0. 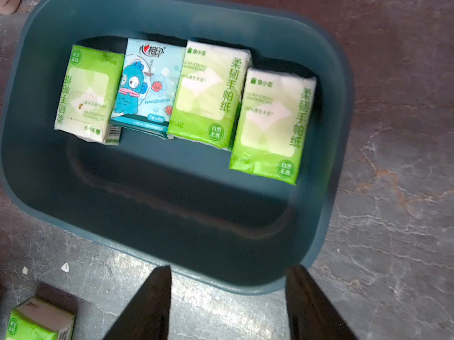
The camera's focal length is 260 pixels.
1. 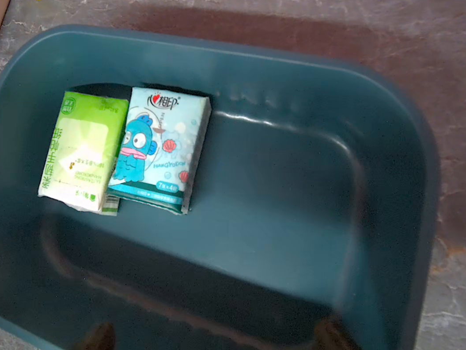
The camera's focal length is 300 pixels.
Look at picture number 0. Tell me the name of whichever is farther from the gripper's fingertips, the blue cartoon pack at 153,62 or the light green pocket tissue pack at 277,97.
blue cartoon pack
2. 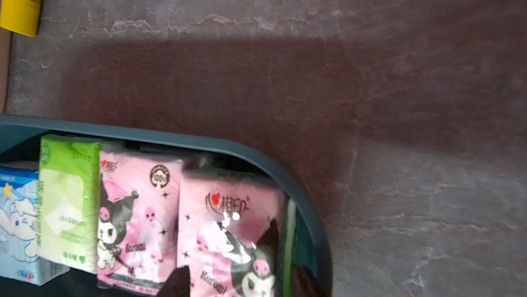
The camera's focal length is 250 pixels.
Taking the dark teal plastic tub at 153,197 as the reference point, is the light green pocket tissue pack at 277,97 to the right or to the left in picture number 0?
right
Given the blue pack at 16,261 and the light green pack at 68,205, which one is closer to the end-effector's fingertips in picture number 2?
light green pack
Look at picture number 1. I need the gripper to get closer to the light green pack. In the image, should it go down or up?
up
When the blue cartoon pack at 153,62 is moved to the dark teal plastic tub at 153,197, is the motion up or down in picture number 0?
down
